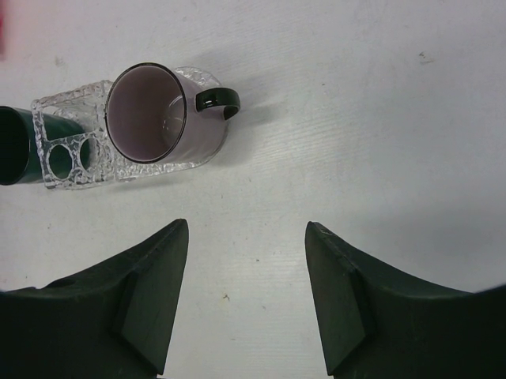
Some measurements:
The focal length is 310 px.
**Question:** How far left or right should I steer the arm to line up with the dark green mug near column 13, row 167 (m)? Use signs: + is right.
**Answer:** -0.289

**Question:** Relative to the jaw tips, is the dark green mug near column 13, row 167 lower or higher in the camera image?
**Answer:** higher

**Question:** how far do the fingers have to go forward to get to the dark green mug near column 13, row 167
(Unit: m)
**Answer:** 0.181

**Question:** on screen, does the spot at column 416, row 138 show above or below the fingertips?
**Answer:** above

